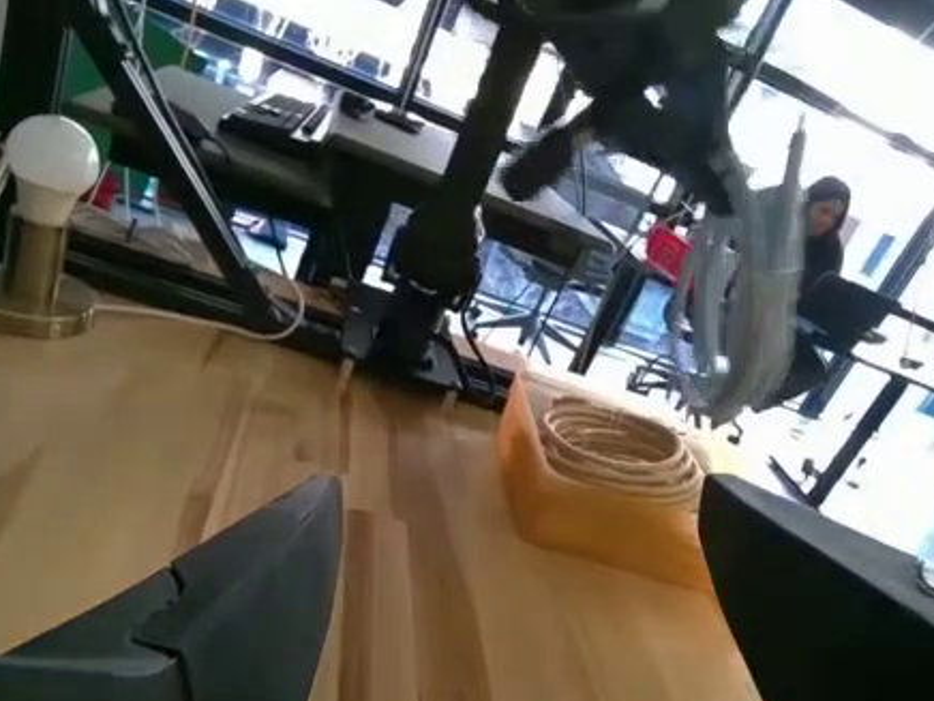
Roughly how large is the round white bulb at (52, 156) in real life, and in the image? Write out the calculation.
Real size ≈ 7.5 cm
Edges: (44, 116), (66, 223)
Size in the image = sqrt((66 - 44)^2 + (223 - 116)^2) = 109 px
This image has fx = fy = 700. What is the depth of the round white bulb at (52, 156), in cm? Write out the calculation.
Depth = focal length * real size / size in the image = 700 * 7.5 / 109 = 48.2 cm
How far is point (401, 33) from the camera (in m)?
3.11
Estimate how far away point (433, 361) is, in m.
0.71
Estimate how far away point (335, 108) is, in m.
1.19
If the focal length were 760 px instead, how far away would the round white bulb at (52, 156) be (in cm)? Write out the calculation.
Depth = focal length * real size / size in the image = 760 * 7.5 / 109 = 52.3 cm
